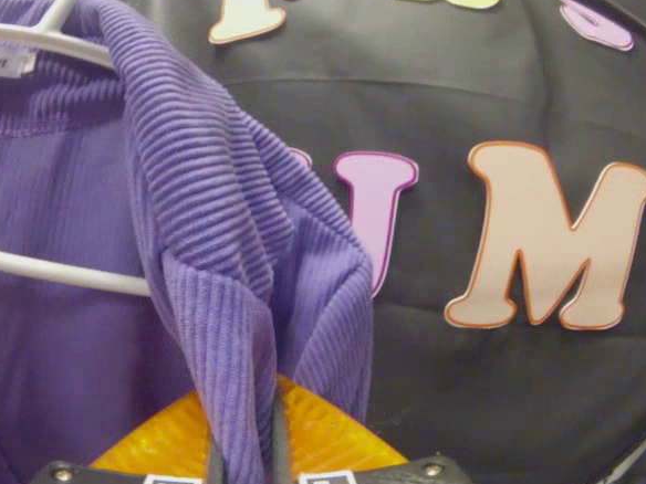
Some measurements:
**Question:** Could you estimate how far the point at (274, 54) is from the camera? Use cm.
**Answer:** Close to 56.4 cm.

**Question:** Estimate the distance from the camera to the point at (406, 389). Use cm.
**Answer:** I'd estimate 52.9 cm.

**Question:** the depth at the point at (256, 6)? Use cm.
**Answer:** That's 57.2 cm.

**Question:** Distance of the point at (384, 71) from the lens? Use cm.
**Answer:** Looks like 51.2 cm.

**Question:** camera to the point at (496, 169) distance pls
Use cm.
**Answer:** 44.7 cm from the camera.

